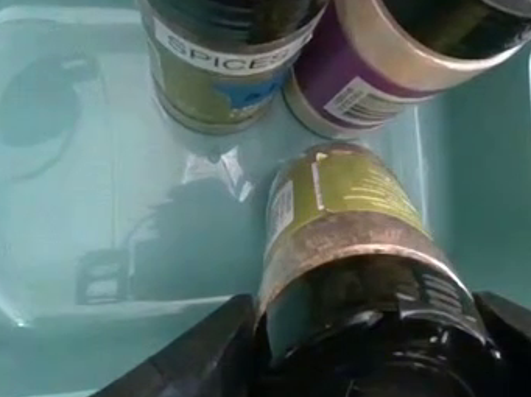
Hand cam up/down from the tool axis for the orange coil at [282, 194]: Not in frame.
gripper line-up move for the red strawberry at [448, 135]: No red strawberry visible.
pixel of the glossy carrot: Not in frame.
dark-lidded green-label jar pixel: [355, 299]
